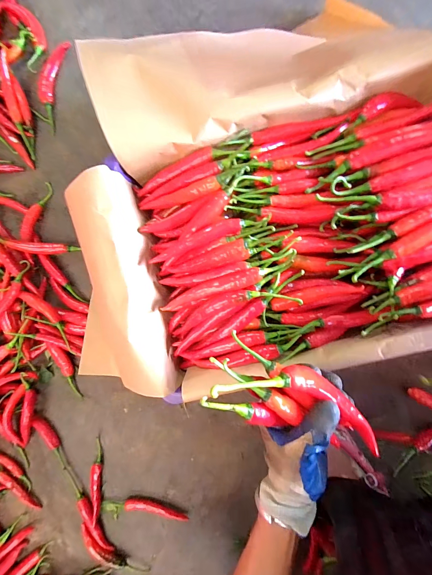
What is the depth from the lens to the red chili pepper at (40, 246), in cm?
47.0
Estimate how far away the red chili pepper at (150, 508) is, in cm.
48.7
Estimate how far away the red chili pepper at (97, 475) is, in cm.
49.4
